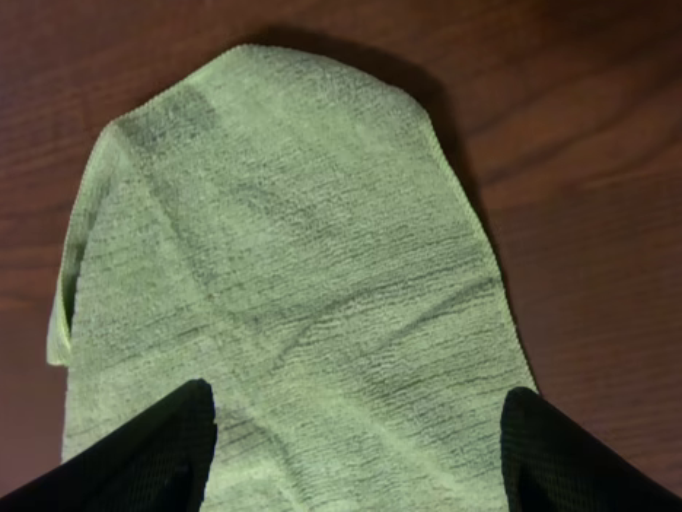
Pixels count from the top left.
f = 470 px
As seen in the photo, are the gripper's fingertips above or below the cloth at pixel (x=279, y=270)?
Below

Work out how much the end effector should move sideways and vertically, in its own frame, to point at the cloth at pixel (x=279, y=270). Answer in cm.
Left by 4.2cm, down by 4.3cm

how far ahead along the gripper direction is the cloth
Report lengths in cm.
14.8cm

